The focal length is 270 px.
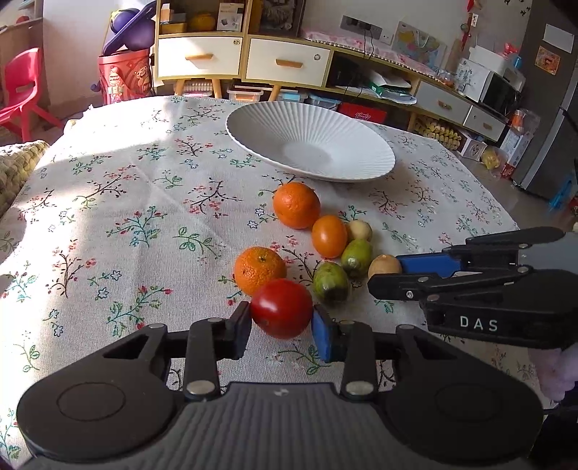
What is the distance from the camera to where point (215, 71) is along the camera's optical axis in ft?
3.15

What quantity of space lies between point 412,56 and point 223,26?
1136 mm

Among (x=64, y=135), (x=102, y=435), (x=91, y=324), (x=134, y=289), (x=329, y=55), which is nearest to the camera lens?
(x=102, y=435)

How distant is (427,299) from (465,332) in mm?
30

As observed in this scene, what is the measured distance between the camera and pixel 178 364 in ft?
0.47

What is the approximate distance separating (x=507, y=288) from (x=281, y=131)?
0.33m

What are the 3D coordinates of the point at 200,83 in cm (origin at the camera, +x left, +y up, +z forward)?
(36.9, 74.8, 102.5)

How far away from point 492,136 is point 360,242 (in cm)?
207.4

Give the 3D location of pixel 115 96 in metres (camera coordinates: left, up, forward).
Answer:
(0.742, 0.676, 0.894)

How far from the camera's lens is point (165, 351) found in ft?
0.28

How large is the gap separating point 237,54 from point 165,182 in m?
1.00

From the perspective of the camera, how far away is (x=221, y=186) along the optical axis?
0.863 feet

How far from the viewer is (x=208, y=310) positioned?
0.18 metres

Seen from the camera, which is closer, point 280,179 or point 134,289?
point 134,289

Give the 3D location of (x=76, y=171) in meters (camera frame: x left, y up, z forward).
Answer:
(0.244, 0.090, 0.242)

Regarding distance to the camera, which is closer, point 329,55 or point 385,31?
point 329,55

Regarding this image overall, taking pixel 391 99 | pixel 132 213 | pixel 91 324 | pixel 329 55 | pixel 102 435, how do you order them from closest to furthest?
1. pixel 102 435
2. pixel 91 324
3. pixel 132 213
4. pixel 329 55
5. pixel 391 99

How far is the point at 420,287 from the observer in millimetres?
137

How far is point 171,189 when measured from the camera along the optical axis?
0.825 ft

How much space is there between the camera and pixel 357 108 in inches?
49.56

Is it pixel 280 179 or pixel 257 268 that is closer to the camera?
pixel 257 268

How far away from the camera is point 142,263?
190 mm

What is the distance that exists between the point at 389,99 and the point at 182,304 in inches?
55.66
